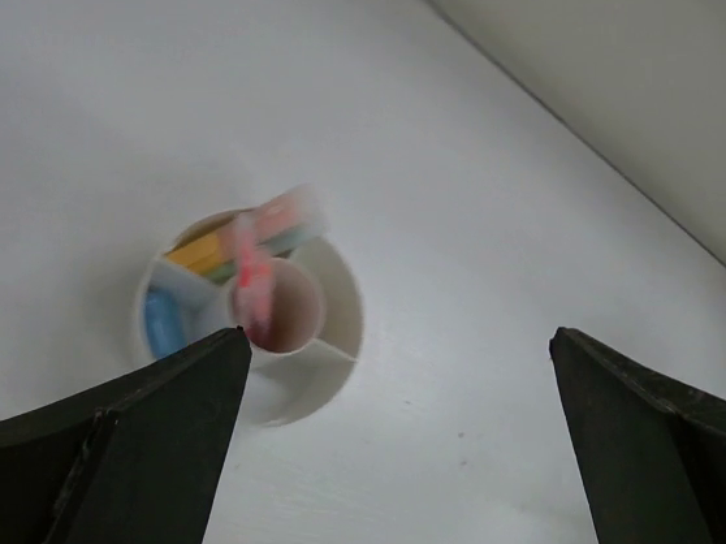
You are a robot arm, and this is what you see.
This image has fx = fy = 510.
Input: How far in front of the end effector tip, along its axis, is the blue marker @ x=163, y=320? In millimeters, please. No need to be exact.
Output: about 101 millimeters
Input: Determine whether the blue marker @ x=163, y=320 is positioned to the right of the gripper in the frame.
Output: no
